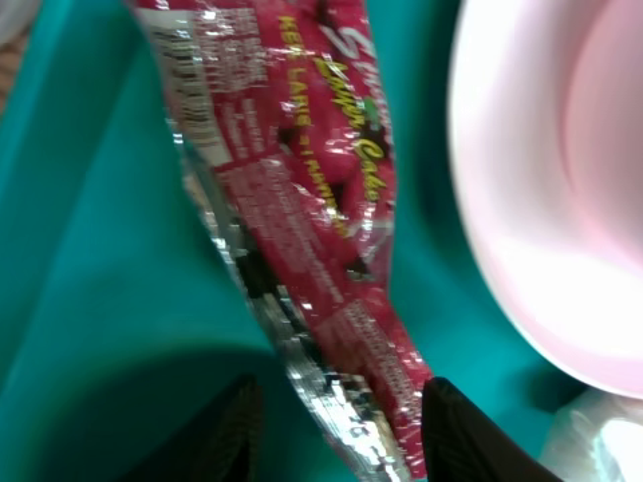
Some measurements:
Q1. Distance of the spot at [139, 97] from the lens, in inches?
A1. Roughly 4.5 in.

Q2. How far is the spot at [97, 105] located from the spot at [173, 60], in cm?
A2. Best guess: 3.6 cm.

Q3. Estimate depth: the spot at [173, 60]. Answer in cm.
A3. Somewhere near 8.7 cm.

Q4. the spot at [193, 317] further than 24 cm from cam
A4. No.

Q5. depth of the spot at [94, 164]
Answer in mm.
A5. 117 mm from the camera.

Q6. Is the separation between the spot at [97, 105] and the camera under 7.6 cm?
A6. No.

